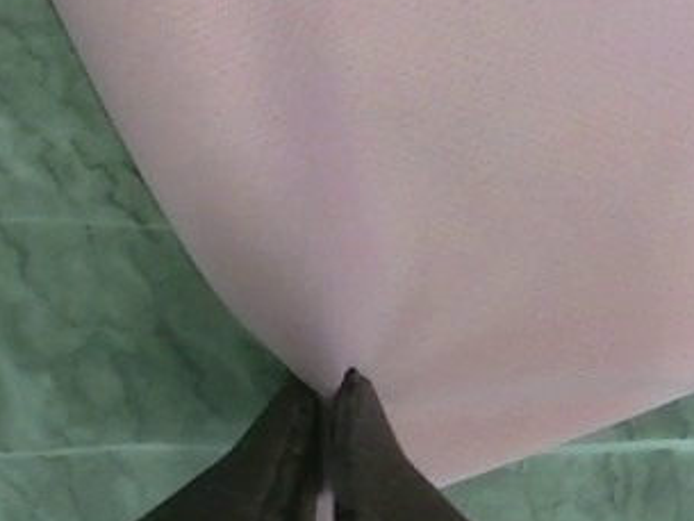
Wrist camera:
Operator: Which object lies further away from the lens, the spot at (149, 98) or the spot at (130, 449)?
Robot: the spot at (130, 449)
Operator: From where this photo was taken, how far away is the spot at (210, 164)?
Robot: roughly 0.130 meters
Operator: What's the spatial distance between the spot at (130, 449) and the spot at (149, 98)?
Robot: roughly 0.058 meters
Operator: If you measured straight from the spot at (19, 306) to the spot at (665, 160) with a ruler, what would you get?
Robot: roughly 0.104 meters
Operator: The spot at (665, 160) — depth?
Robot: roughly 0.146 meters
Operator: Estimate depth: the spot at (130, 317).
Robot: roughly 0.138 meters
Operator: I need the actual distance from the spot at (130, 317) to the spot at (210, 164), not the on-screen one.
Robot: roughly 0.028 meters
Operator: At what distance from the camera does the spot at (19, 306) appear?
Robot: roughly 0.134 meters
